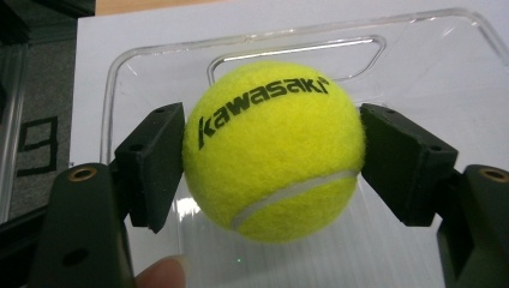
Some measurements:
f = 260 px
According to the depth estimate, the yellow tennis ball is 64 mm from the camera.
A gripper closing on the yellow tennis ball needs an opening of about 52 mm.
